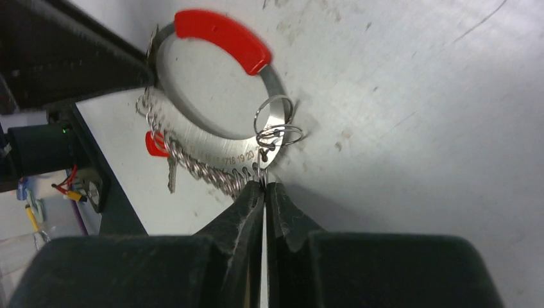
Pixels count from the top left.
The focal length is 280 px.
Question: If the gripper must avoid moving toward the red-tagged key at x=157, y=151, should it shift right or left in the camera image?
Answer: Right.

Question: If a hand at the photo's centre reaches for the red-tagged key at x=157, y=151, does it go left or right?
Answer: Left.

